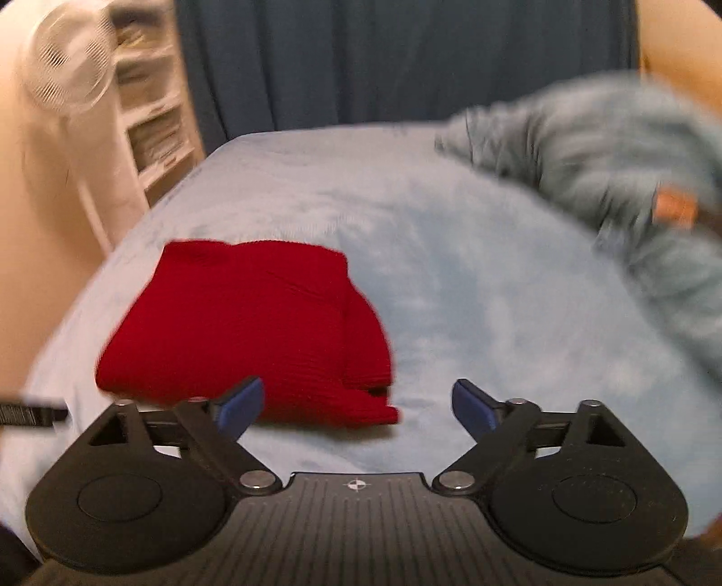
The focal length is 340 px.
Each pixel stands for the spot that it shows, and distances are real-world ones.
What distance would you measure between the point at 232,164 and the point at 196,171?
0.127 meters

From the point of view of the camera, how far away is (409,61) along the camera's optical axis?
3.536ft

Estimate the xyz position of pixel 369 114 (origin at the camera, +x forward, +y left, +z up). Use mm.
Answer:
(1257, -49, 798)

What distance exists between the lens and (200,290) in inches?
13.81

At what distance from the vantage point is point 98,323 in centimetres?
42.4

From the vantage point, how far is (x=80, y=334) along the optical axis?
1.336 ft

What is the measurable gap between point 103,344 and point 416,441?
1.450 ft

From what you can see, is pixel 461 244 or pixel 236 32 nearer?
pixel 461 244

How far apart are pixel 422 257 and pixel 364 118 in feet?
3.424

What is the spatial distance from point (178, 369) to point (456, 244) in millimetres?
443

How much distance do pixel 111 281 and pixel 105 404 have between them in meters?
0.300

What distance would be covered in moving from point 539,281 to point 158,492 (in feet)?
1.673

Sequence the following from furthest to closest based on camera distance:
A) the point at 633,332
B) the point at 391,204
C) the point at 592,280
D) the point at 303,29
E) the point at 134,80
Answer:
1. the point at 303,29
2. the point at 134,80
3. the point at 391,204
4. the point at 592,280
5. the point at 633,332

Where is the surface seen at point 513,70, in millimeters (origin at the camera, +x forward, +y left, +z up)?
(1045, -650, 981)

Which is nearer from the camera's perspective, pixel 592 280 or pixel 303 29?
pixel 592 280

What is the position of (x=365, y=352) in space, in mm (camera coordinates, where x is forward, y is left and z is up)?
(329, -7, -46)

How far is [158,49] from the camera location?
86.3 cm

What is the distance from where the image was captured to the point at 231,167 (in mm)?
966

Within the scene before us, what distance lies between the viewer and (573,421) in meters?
0.075

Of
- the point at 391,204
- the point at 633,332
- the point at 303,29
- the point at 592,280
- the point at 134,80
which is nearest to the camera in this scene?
the point at 633,332

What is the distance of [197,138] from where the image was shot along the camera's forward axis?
4.141ft

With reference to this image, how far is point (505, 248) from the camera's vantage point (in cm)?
52.1

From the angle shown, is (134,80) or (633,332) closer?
(633,332)
